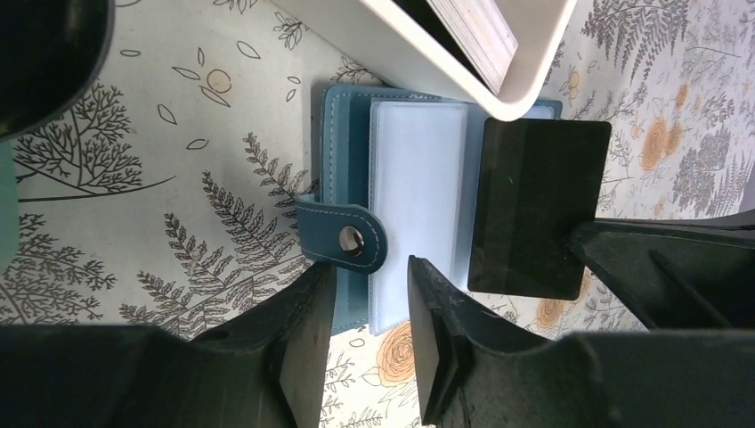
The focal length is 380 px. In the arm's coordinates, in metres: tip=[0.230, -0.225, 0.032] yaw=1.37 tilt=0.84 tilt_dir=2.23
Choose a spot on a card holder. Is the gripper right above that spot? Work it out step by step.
Card holder: pixel (334, 211)
Where the gripper would land: (342, 249)
Gap right in the image: about -0.019 m
Gap up in the image: about 0.026 m
Image right, in the arm's axes = (cos(yaw), sin(yaw)) = (cos(1.37), sin(1.37)) = (0.199, 0.980)
Image up, in the arm's axes = (-sin(yaw), cos(yaw)) = (-0.980, 0.199)
Move = gap right * image right + gap up * image up = -0.019 * (0.199, 0.980) + 0.026 * (-0.980, 0.199) = (-0.029, -0.013) m
Target = tip + move = (0.230, -0.225) + (-0.029, -0.013) = (0.201, -0.238) m
Length of the move = sqrt((-0.029)^2 + (-0.013)^2) = 0.032 m
Lined up (within 0.02 m)? 0.032 >= 0.02, so no
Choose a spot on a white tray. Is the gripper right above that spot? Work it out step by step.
White tray: pixel (365, 27)
Where the gripper would land: (342, 249)
Gap right in the image: about -0.016 m (as if seen from straight overhead; perspective puts the point's pixel right of the landing spot)
Gap up in the image: about 0.080 m
Image right, in the arm's axes = (cos(yaw), sin(yaw)) = (cos(1.37), sin(1.37)) = (0.199, 0.980)
Image up, in the arm's axes = (-sin(yaw), cos(yaw)) = (-0.980, 0.199)
Move = gap right * image right + gap up * image up = -0.016 * (0.199, 0.980) + 0.080 * (-0.980, 0.199) = (-0.082, 0.000) m
Target = tip + move = (0.230, -0.225) + (-0.082, 0.000) = (0.148, -0.225) m
Length of the move = sqrt((-0.082)^2 + 0.000^2) = 0.082 m
Lined up (within 0.02 m)? 0.082 >= 0.02, so no
